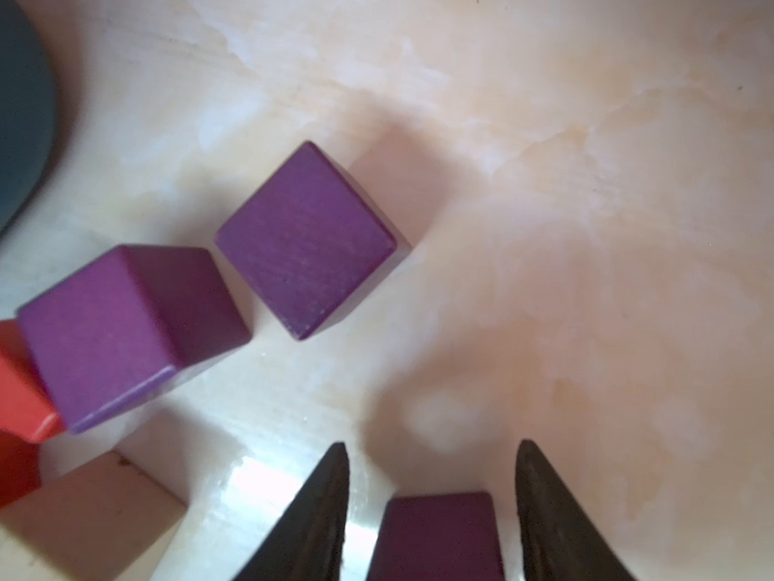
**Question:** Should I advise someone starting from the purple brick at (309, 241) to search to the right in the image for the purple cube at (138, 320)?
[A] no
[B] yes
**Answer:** A

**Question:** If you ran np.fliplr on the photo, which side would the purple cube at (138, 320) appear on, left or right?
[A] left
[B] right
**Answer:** B

